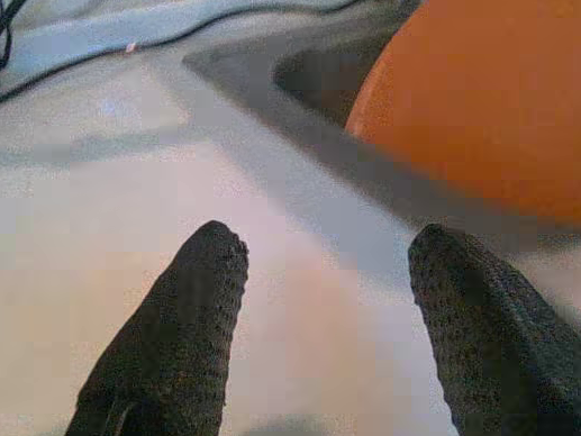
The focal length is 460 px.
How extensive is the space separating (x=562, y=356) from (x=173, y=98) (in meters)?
0.299

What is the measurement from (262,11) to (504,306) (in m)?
0.451

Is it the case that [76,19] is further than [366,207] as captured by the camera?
Yes

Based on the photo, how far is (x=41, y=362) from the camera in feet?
0.449

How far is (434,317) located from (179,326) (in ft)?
0.165

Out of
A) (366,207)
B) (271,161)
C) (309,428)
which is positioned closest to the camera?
(309,428)

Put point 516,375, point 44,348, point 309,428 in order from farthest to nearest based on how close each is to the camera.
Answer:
point 44,348
point 309,428
point 516,375

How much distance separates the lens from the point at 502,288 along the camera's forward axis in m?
0.071

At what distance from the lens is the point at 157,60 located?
0.387 m

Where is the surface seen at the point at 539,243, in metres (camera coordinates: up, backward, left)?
(-0.009, -0.155, -0.086)

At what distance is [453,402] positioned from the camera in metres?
0.079

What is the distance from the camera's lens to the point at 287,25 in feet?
1.465

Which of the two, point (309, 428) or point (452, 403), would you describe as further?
point (309, 428)

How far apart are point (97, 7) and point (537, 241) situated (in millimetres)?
397

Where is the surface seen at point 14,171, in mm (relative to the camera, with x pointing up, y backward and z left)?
(25, -243, 149)

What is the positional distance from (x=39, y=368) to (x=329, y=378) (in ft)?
0.286

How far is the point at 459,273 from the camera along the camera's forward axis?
8.0 cm

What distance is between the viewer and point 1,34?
32.3 cm

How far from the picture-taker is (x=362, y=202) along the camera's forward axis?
19.1 cm

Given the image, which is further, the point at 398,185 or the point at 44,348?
the point at 398,185

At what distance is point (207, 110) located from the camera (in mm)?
294

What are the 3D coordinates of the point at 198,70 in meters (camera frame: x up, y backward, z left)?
(0.115, -0.355, 0.072)
